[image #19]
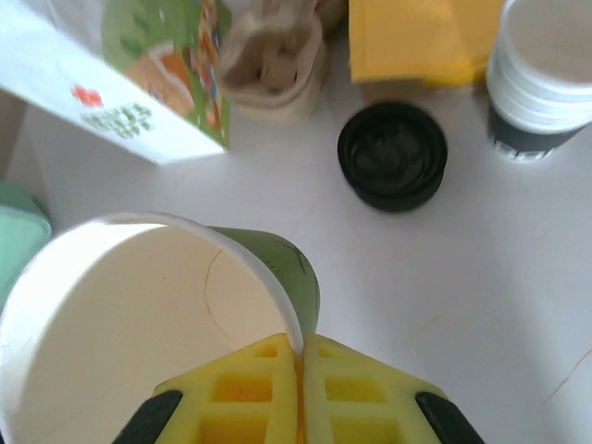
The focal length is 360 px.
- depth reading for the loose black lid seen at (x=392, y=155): 0.324 m
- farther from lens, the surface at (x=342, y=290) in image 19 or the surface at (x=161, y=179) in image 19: the surface at (x=161, y=179) in image 19
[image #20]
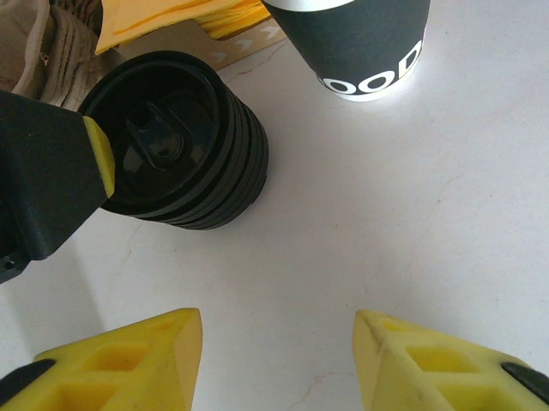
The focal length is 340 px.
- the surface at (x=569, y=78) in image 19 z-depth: 0.195 m
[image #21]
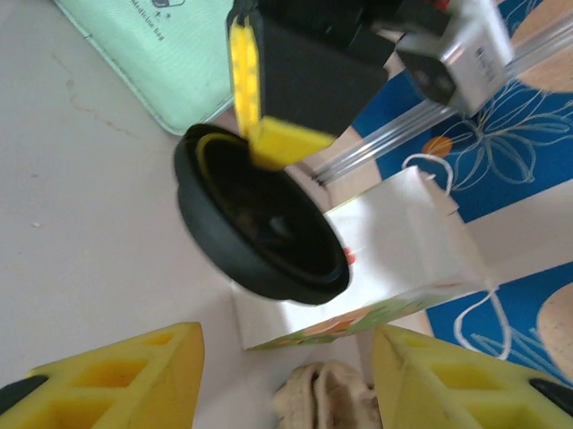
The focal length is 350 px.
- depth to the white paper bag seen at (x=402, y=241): 0.328 m
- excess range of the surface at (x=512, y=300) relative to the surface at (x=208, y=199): 0.429 m
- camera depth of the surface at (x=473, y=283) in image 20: 0.165 m
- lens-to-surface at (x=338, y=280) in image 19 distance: 0.376 m
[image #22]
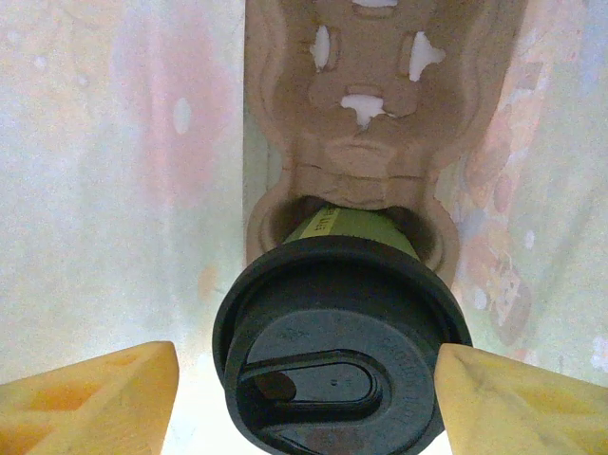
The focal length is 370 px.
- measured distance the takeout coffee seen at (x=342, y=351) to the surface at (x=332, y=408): 0.024 m
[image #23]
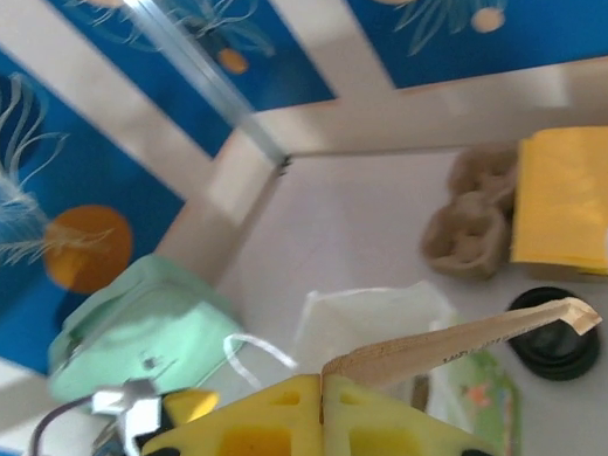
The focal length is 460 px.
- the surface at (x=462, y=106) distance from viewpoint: 0.741 m
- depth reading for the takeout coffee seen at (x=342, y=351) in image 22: 0.110 m
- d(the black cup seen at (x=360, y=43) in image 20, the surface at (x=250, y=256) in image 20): 0.135 m
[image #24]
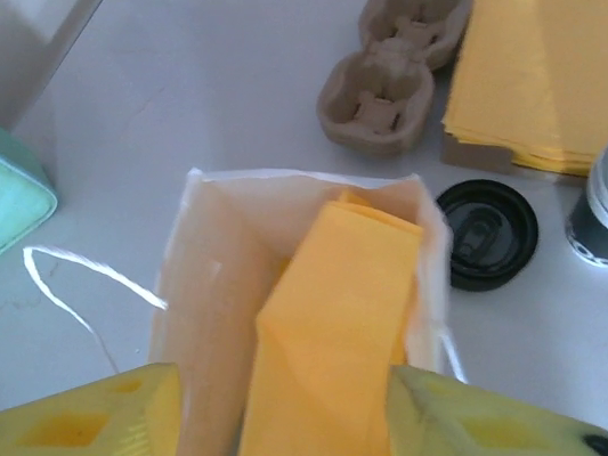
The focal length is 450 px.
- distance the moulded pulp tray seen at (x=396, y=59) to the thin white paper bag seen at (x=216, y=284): 0.317 m
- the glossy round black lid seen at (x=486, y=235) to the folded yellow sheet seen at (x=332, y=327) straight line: 0.229 m
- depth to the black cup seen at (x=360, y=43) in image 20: 0.147 m
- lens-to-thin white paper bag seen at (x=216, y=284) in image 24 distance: 0.262 m
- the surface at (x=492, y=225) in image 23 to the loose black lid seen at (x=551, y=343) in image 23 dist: 0.166 m
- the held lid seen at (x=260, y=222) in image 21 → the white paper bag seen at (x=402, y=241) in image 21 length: 0.199 m
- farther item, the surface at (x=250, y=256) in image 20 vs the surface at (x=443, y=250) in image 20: the surface at (x=250, y=256) in image 20
